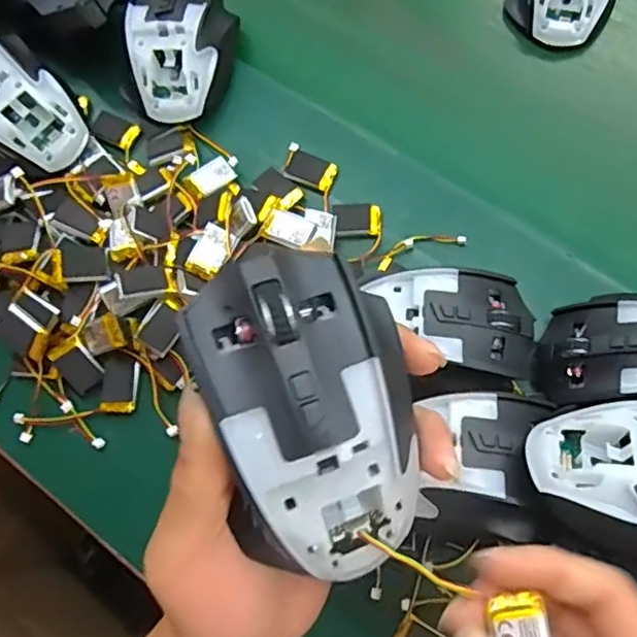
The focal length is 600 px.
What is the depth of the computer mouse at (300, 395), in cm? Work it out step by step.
Endpoints: (266, 247), (353, 579)
True size ≈ 11.5 cm
Apparent size = sqrt((353 - 266)^2 + (579 - 247)^2) = 343 px
Distance = focal length * true size / apparent size = 600 * 11.5 / 343 = 20.1 cm
